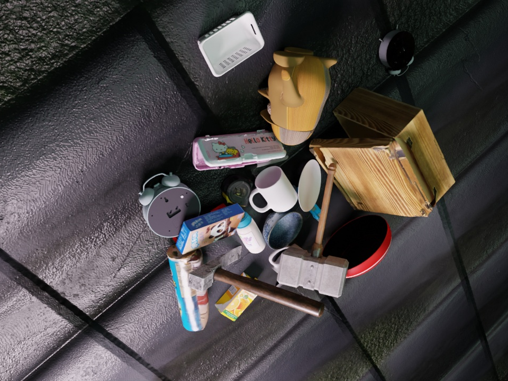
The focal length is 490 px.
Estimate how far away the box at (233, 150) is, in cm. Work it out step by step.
Opposite edges: (192, 154), (283, 145)
Actual size across the view ≈ 20.3 cm
Size in pixels = √((283 - 192)² + (154 - 145)²) = 91 px
Distance from the camera = focal length · actual size / size in pixels = 490 · 20.3 / 91 = 109.3 cm
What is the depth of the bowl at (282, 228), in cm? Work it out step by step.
Opposite edges: (263, 227), (301, 227)
Actual size across the view ≈ 9.8 cm
Size in pixels = 301 - 263 = 38 px
Distance from the camera = focal length · actual size / size in pixels = 490 · 9.8 / 38 = 126.4 cm
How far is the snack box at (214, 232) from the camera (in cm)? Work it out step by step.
Opposite edges: (176, 241), (245, 213)
Actual size across the view ≈ 17.0 cm
Size in pixels = √((245 - 176)² + (241 - 213)²) = 74 px
Distance from the camera = focal length · actual size / size in pixels = 490 · 17.0 / 74 = 112.6 cm
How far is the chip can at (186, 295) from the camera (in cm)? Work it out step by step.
Opposite edges: (175, 245), (193, 331)
Actual size across the view ≈ 21.4 cm
Size in pixels = √((193 - 175)² + (331 - 245)²) = 88 px
Distance from the camera = focal length · actual size / size in pixels = 490 · 21.4 / 88 = 119.2 cm
